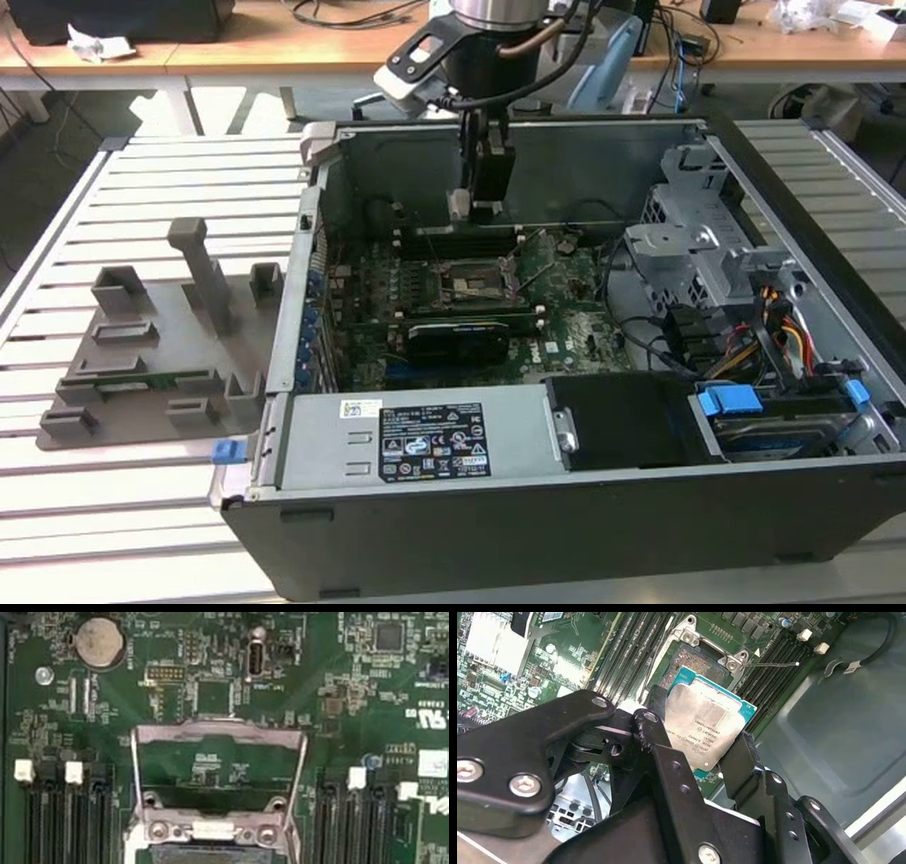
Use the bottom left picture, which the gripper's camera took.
Give me the width of the coin battery at (x=98, y=639), please.
Answer:
Edge to edge, the coin battery at (x=98, y=639) spans 21 mm.
How far does the coin battery at (x=98, y=639) lie from the point of view of this shot?
Answer:
Along the camera's viewing axis, the coin battery at (x=98, y=639) is 256 mm out.
